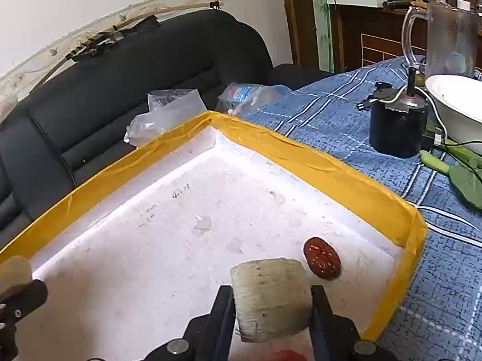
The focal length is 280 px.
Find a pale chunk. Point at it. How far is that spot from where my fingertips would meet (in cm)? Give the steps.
Where the fingertips would meet: at (271, 301), depth ≈ 12.9 cm
Pale chunk: at (270, 303), depth ≈ 10.0 cm
Ahead = object depth - fingertip depth = 10.0 - 12.9 = -2.9 cm
Right of the fingertips ≈ -0.1 cm
Down from the fingertips ≈ -0.8 cm
Total distance = √(ahead² + right² + down²) = √((-2.9)² + (-0.1)² + (-0.8)²) = 3.0 cm
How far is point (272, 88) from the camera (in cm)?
79.0
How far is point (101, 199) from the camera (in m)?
0.223
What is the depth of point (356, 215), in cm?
19.4
